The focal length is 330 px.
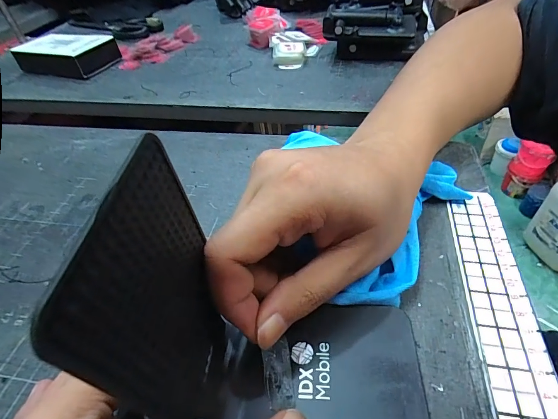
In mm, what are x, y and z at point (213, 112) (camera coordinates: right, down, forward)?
(-71, -106, 358)

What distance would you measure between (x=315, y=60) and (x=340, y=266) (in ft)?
1.13

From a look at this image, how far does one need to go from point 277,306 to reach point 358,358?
0.168 ft

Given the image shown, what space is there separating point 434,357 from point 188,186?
20.9 cm

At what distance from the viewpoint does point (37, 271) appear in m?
0.23

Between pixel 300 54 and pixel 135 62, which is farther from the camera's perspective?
pixel 135 62

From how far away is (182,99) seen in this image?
0.37 m

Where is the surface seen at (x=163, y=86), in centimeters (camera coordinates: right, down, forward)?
(-13.7, -14.7, 39.7)

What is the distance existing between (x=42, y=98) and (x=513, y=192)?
1.50 m

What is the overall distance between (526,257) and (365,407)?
1246mm

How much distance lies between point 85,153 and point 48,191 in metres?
0.05

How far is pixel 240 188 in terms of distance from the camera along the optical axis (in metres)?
0.26

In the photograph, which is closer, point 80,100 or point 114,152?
point 114,152

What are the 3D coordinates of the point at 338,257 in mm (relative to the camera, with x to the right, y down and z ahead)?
(28, 22, 154)

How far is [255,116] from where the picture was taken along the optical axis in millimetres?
350

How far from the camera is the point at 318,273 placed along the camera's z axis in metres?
0.15

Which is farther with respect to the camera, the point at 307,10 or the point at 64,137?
the point at 307,10

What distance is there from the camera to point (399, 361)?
15.5cm

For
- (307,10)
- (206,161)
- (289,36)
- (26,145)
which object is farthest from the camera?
(307,10)

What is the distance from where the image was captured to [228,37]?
0.49m

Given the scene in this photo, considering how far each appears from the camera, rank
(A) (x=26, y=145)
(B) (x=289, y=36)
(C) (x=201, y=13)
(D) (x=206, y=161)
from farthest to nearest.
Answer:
1. (C) (x=201, y=13)
2. (B) (x=289, y=36)
3. (A) (x=26, y=145)
4. (D) (x=206, y=161)

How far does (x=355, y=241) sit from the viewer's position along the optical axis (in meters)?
0.15

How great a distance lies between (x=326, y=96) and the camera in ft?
1.14
